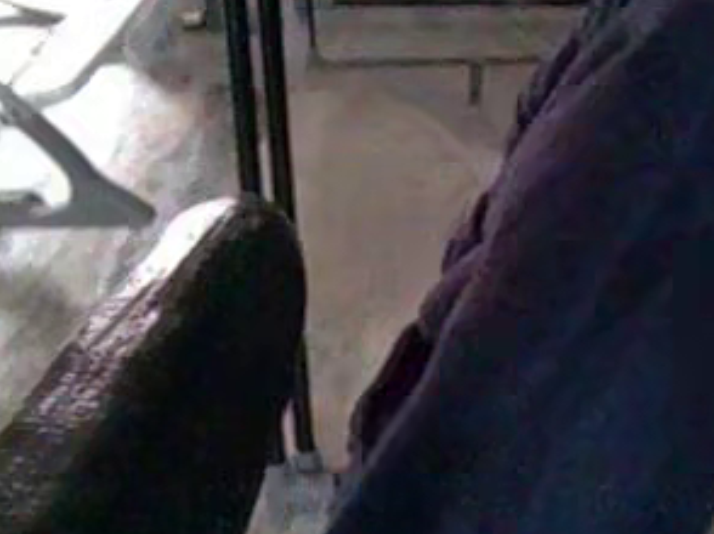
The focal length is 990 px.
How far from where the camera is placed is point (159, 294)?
0.08 metres

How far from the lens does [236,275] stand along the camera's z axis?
0.09 m

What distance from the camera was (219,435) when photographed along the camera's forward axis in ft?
0.27

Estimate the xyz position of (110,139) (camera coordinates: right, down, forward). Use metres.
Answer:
(-0.266, -0.140, 1.146)

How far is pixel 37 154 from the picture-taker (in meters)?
1.11

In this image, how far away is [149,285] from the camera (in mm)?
84

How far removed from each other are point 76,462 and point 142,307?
1.8 cm

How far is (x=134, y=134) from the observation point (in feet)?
3.77

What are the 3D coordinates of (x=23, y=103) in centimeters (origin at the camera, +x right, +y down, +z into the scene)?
(-28.8, -14.4, 92.4)

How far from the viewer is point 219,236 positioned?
9.3 centimetres

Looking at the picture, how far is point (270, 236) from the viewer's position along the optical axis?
100 millimetres

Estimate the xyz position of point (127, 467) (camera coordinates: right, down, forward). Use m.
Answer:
(-0.015, 0.013, 0.068)

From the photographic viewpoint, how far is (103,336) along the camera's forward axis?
78mm
